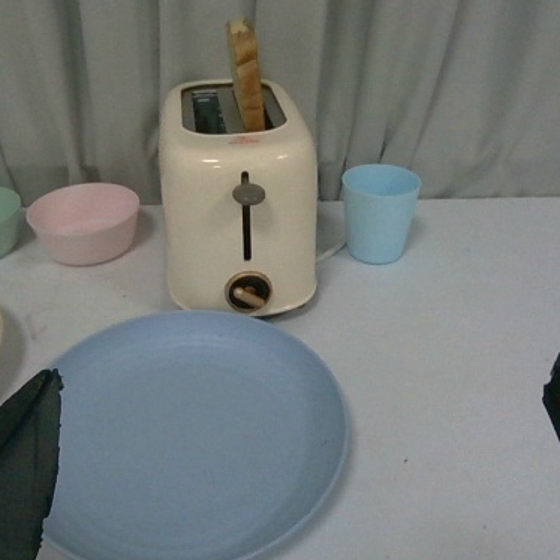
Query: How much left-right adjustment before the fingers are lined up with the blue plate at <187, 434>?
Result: 39 mm to the left
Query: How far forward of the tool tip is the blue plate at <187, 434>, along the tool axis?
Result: 215 mm
